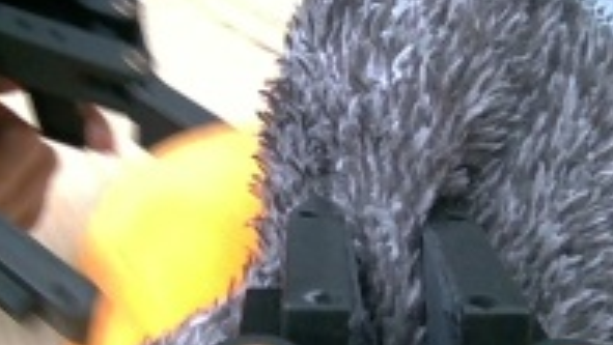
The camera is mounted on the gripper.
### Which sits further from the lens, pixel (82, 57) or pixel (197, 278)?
pixel (82, 57)

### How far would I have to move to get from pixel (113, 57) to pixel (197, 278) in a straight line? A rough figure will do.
81 millimeters

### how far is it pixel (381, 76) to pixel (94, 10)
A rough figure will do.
136 millimeters

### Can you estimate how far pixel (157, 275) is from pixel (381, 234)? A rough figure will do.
65 millimeters

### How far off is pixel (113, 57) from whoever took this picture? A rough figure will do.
189 millimeters

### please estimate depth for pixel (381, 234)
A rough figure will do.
90 millimeters

